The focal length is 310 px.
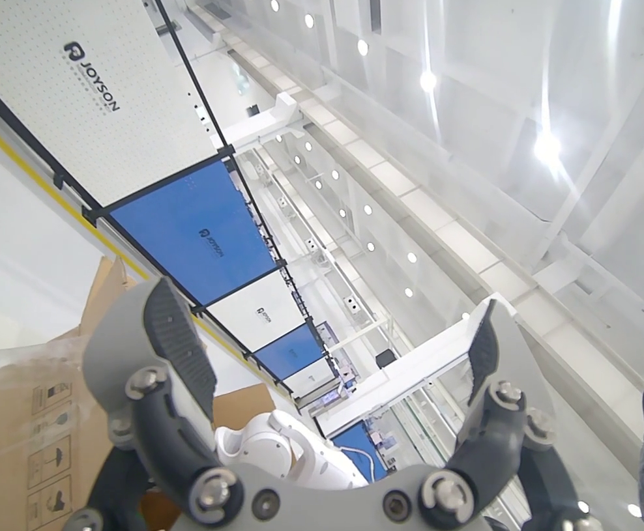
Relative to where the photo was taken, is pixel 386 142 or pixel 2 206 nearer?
pixel 2 206

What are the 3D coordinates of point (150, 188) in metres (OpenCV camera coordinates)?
(-1.299, -0.582, 2.386)

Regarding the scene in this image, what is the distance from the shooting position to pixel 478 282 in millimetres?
5511

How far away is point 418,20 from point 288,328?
515.5 cm

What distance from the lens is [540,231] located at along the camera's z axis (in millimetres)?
4801

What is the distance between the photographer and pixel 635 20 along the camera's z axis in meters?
2.73

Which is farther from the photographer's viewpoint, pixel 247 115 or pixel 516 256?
pixel 247 115

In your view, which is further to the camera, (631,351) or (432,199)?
(432,199)

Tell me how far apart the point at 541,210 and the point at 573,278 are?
1.16 meters

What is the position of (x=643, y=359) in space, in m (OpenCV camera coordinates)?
(4.736, 1.376, 4.077)

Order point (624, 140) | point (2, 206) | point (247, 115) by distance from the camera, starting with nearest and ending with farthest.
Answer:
1. point (2, 206)
2. point (624, 140)
3. point (247, 115)

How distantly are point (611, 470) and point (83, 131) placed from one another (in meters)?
7.73

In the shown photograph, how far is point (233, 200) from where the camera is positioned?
2.79 meters

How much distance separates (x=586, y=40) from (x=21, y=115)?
513.8cm

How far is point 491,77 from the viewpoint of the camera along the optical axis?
14.410 feet

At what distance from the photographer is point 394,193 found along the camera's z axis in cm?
654.9

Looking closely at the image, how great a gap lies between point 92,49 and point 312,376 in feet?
17.50

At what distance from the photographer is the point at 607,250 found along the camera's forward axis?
4.06 m

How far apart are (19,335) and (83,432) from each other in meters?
0.31

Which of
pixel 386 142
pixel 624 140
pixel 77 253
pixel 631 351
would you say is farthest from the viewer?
pixel 386 142

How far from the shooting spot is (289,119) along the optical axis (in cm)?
784.7

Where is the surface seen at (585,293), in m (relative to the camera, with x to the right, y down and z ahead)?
(4.075, 0.426, 4.561)

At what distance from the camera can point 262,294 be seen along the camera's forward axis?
375.2 cm
